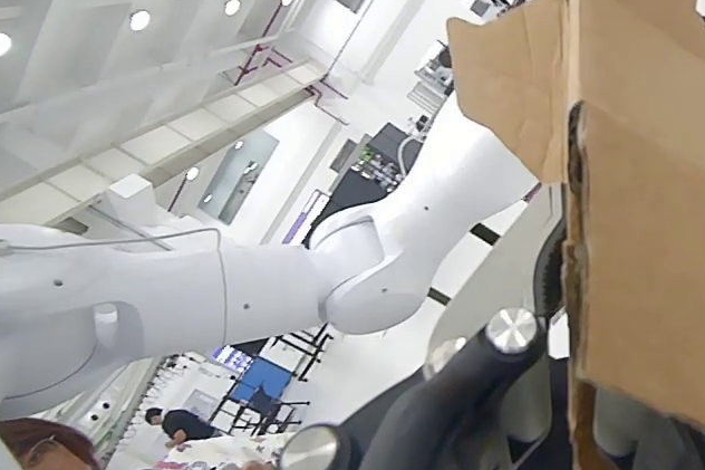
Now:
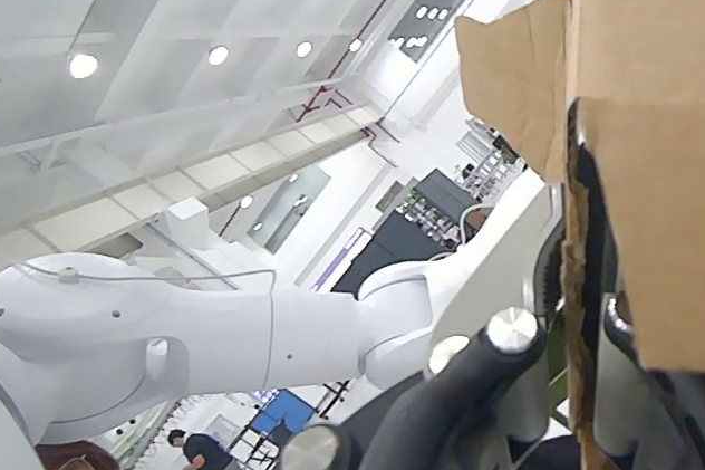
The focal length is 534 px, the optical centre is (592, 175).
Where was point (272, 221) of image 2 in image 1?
[223, 191]
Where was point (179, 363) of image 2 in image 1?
[132, 328]
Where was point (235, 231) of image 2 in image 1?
[185, 205]
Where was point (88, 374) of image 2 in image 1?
[37, 346]
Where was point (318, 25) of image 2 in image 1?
out of view
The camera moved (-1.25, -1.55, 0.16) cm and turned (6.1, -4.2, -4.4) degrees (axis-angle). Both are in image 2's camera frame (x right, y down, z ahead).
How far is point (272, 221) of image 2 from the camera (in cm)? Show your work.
Match in image 1: (223, 191)
Lens distortion: too large to triangulate
Estimated depth ~ 601.7 cm
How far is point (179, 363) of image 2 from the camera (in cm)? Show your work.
Match in image 1: (132, 328)
Lens distortion: too large to triangulate
Estimated depth ~ 43.4 cm
